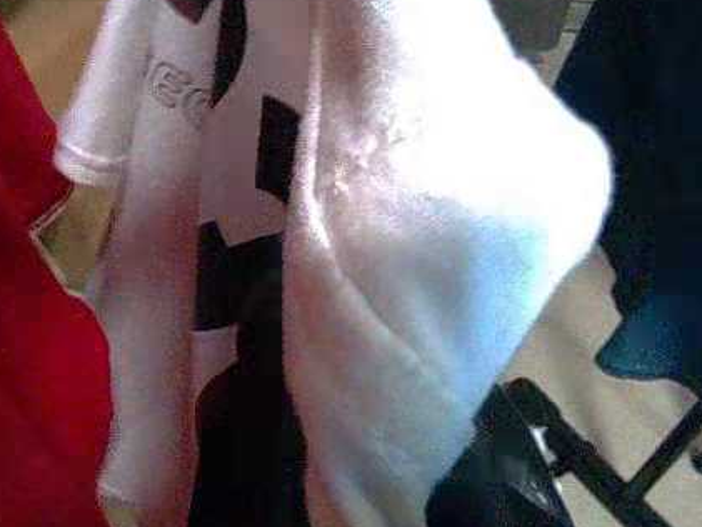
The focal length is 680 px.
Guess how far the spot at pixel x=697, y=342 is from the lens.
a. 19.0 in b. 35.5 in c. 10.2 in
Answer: a
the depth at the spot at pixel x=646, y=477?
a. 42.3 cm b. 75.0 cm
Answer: b
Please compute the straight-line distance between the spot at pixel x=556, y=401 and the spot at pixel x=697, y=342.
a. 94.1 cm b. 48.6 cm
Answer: b
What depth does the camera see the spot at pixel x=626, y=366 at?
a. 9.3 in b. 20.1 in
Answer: b
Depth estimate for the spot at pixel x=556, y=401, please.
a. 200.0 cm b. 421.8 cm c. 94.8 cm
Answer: c
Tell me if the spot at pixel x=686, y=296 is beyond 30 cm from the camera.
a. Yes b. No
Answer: a
